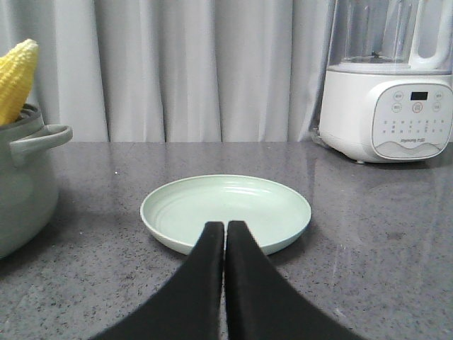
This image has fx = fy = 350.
If I poke the pot at column 29, row 190 on its left side, will it slide toward the centre of the photo? Return JSON.
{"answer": "yes"}
Facing the lens head-on, would the pot at column 29, row 190 be off to your left or right? Return JSON.
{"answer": "right"}
